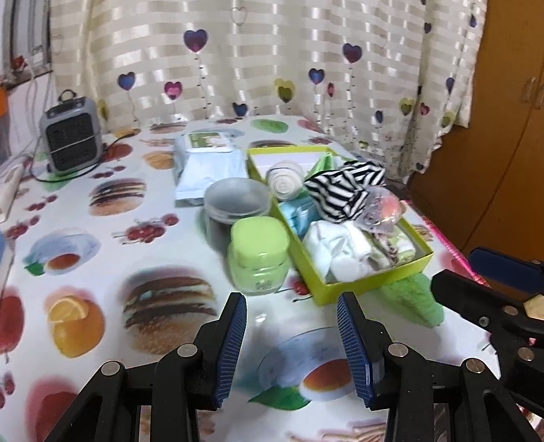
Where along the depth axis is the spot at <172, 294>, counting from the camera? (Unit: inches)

9.4 in

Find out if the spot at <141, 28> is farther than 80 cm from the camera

nope

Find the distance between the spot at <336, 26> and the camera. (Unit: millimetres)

597 mm

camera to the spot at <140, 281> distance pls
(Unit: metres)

0.245 m

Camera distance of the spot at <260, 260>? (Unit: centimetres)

21.5 cm

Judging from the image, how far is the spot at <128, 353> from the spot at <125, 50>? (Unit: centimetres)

62.2 cm

